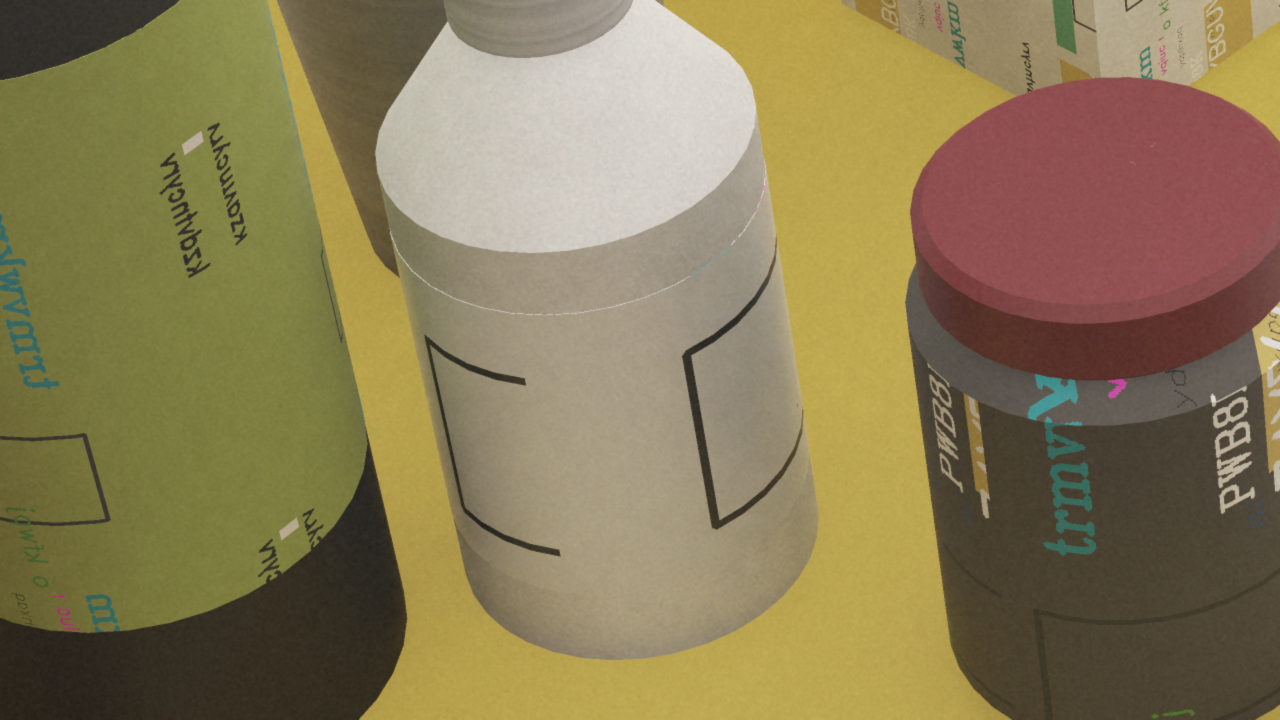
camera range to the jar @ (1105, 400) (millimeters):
736
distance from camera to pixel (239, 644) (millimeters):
791
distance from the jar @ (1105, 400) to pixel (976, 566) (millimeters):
47
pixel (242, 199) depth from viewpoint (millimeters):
749
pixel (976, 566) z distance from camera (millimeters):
771
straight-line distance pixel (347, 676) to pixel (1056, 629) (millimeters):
122
